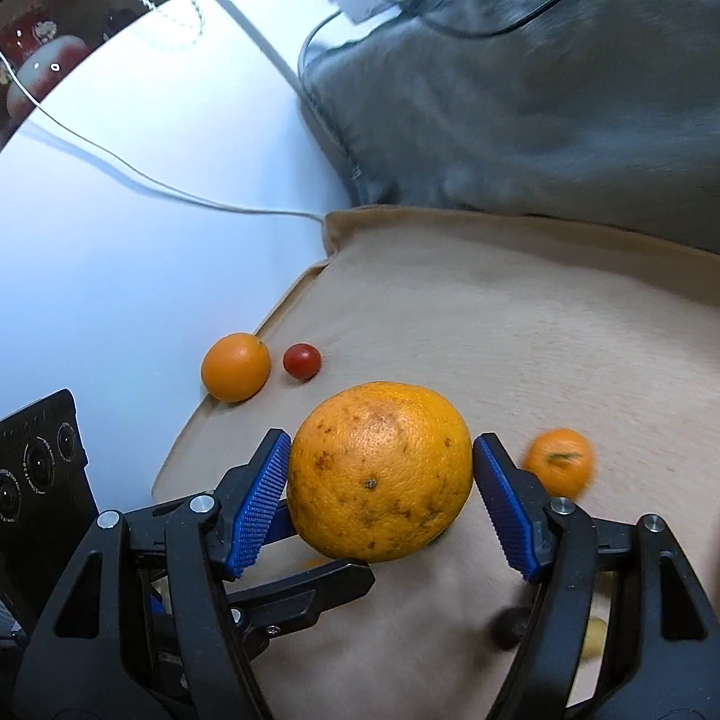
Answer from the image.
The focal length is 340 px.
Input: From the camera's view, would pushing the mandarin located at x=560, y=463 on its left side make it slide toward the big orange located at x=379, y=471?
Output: no
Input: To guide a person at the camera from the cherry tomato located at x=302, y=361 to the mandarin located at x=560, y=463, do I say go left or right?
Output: right
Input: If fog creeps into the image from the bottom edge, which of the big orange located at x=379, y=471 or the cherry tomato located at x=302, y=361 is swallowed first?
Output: the big orange
